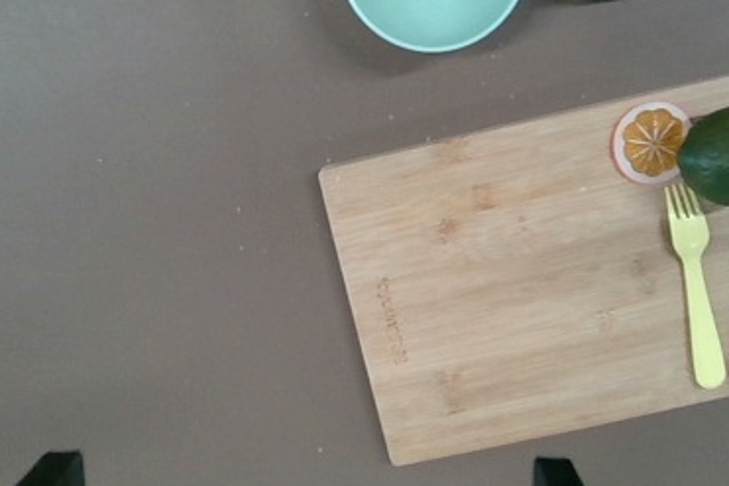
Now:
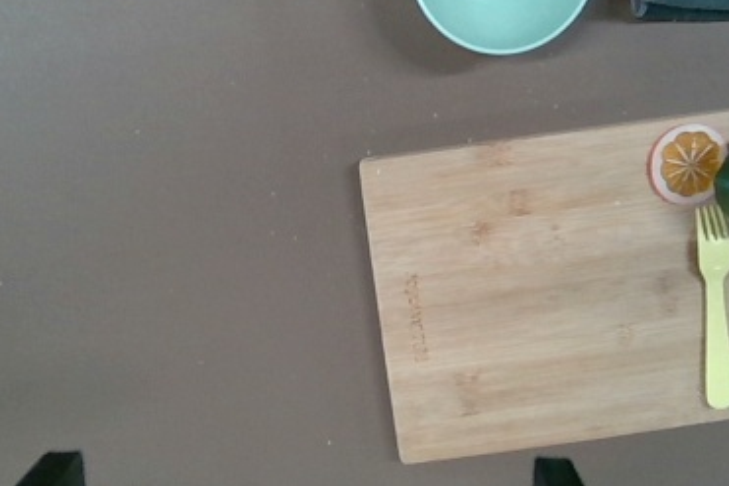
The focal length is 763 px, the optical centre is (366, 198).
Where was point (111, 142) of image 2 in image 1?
[75, 173]
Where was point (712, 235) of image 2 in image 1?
[683, 212]
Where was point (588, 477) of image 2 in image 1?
[586, 474]
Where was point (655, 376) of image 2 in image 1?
[640, 360]
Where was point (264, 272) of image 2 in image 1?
[238, 287]
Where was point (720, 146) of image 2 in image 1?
[683, 122]
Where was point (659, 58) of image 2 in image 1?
[612, 37]
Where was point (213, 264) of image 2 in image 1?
[187, 284]
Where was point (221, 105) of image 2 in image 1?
[178, 126]
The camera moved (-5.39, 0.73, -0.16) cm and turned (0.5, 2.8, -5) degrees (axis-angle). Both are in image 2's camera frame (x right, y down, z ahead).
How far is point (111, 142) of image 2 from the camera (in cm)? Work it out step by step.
Same point in image 1: (75, 173)
Lens distortion: small
With the camera's turn undone = (75, 173) rotated by (-0.5, -2.8, 5) degrees = (35, 152)
Shift in x = 35 − 111 = -76 px
Pixels from centre = 35 − 366 = -331 px
Depth = (focal length × move right − pixels from centre × move ahead) / shift = (763 × (-5.39) − (-331) × (-0.16)) / (-76) = (-4112.57 − 52.96) / (-76) = -4165.53 / (-76) = 54.8 cm
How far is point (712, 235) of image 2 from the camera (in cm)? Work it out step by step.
Same point in image 1: (683, 212)
Lens distortion: small
With the camera's turn undone = (683, 212) rotated by (-0.5, -2.8, 5) degrees = (638, 244)
Shift in x = 638 − 712 = -74 px
Pixels from centre = 638 − 366 = 272 px
Depth = (focal length × move right − pixels from centre × move ahead) / shift = (763 × (-5.39) − 272 × (-0.16)) / (-74) = (-4112.57 − (-43.52)) / (-74) = -4069.05 / (-74) = 55.0 cm
